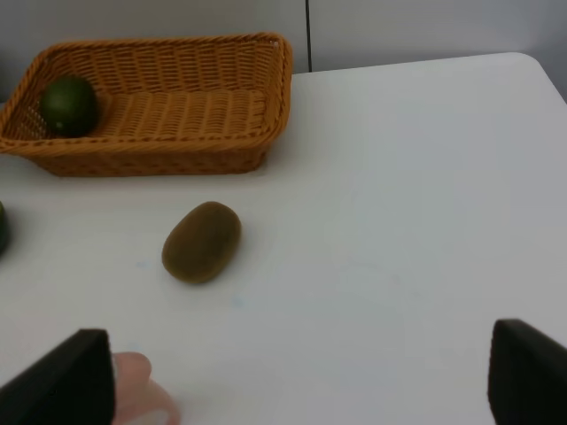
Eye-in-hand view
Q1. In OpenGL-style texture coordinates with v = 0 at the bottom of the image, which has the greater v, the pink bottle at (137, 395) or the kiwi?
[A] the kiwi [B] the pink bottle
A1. A

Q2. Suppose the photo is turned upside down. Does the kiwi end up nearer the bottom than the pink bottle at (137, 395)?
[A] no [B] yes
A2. B

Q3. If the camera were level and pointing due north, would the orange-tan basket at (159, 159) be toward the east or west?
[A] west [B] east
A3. A

